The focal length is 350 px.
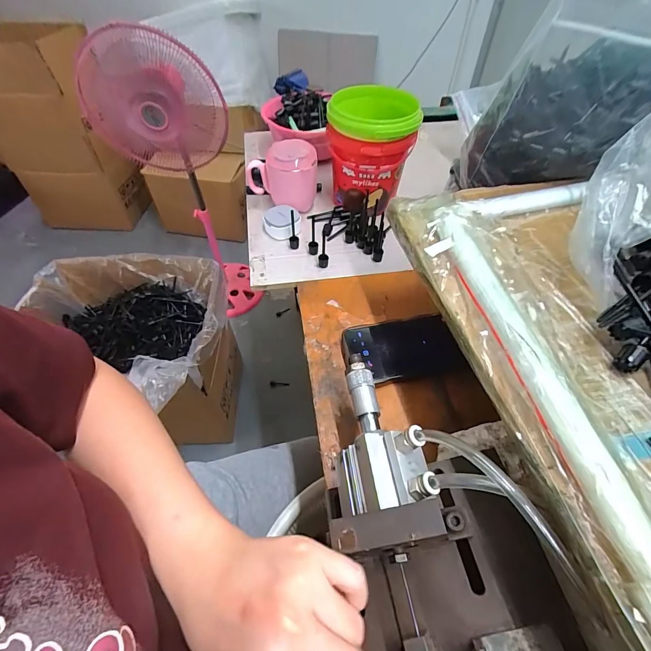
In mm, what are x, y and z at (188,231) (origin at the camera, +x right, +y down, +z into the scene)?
(-657, -450, 1664)

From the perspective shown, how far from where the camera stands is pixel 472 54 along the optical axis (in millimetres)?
1543

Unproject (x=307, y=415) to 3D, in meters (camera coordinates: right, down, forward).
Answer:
(-0.058, 0.285, 1.100)

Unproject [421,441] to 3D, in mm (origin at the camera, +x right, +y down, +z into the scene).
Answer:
(67, 80, 240)

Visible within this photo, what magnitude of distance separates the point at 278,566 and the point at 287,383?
39.09 inches

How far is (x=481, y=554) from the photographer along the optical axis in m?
0.246

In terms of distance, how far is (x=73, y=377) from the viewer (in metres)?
0.265

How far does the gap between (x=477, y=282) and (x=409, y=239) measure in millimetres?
87

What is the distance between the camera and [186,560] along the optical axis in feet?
0.689

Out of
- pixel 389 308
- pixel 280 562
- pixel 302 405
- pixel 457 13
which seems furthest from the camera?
pixel 457 13

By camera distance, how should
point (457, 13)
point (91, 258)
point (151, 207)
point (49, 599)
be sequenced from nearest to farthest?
1. point (49, 599)
2. point (91, 258)
3. point (457, 13)
4. point (151, 207)

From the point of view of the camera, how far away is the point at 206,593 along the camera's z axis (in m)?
0.194

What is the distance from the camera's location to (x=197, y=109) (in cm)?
88.8

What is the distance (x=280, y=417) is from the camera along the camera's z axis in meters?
1.114

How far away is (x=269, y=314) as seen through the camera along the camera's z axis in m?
1.371

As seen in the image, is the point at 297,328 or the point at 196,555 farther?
the point at 297,328

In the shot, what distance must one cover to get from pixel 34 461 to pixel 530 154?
1.654 ft

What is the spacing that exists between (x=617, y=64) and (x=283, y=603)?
1.829ft

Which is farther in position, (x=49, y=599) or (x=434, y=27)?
(x=434, y=27)

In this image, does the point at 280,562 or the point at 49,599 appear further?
the point at 280,562

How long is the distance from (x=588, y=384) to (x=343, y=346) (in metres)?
0.237

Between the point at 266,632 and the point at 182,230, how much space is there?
1.742 metres

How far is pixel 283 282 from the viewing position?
0.490m
